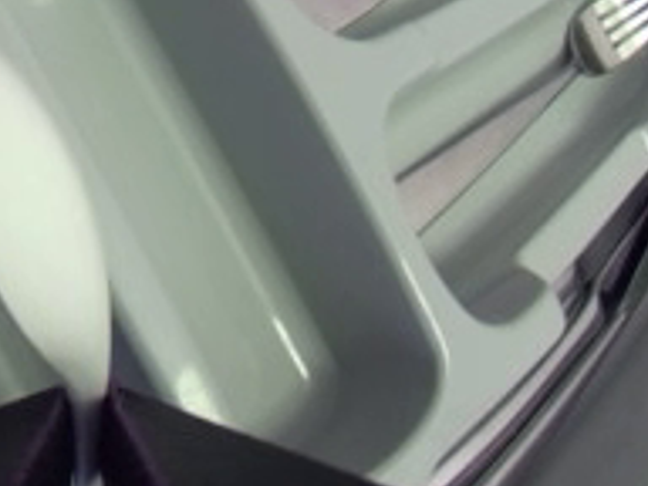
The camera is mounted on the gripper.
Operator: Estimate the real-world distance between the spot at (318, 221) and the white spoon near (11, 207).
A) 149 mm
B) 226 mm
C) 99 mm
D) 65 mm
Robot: D
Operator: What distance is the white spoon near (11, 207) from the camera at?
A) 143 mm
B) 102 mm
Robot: B
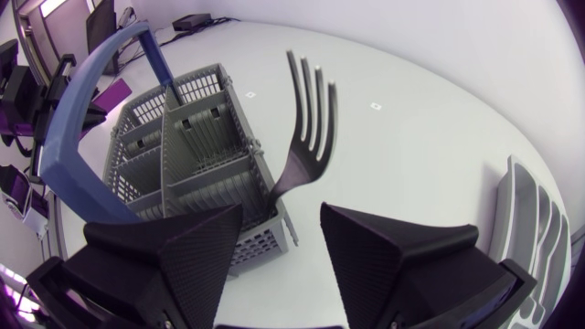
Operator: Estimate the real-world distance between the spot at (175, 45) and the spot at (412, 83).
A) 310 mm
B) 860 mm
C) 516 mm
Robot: B
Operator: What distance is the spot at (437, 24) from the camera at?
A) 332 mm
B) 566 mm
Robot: A
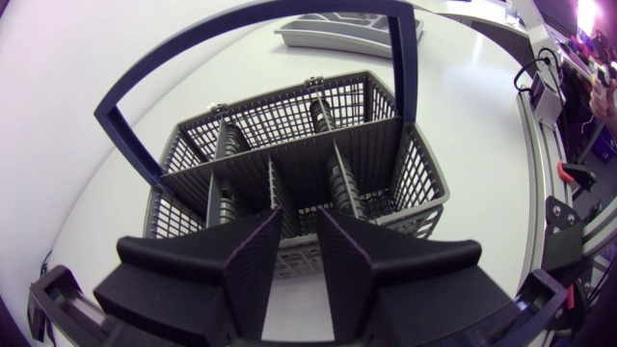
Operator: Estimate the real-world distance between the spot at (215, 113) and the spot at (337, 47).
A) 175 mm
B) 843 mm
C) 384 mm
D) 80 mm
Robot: C
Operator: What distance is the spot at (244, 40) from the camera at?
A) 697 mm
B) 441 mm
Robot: A
